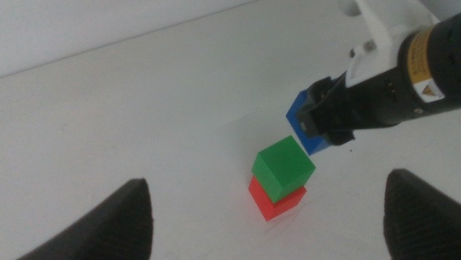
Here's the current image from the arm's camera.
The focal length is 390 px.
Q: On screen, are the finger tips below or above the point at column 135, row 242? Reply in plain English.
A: The finger tips appear above the point at column 135, row 242 in the camera image.
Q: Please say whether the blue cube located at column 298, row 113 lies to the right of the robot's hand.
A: yes
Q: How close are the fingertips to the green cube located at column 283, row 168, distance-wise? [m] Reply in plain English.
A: The gap between the jaw tips and the green cube located at column 283, row 168 is about 0.306 m.
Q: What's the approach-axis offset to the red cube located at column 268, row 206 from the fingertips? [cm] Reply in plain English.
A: Measured along the approach axis, the fingertips are short of the red cube located at column 268, row 206 by 30.0 cm.
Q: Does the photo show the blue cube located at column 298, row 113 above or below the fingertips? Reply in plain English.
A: The blue cube located at column 298, row 113 appears above the fingertips in the photo.
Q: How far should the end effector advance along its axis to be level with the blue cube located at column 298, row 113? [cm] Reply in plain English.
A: In the pointing direction, the distance still to close between the jaws and the blue cube located at column 298, row 113 is 22.4 cm.
